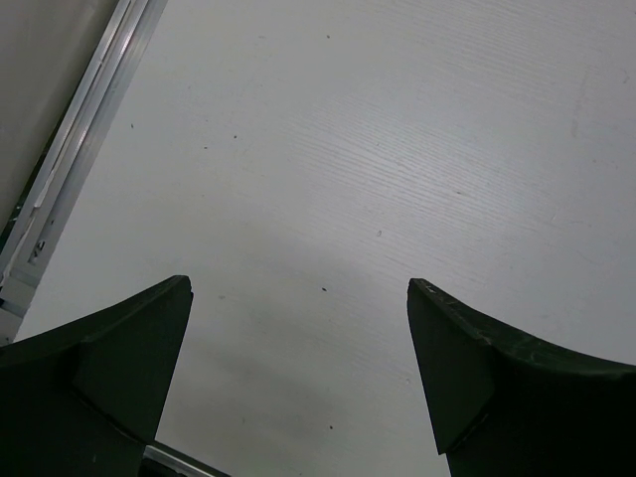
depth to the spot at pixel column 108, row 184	0.34 meters.
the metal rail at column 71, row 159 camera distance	0.37 meters.
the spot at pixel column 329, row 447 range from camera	0.32 meters.
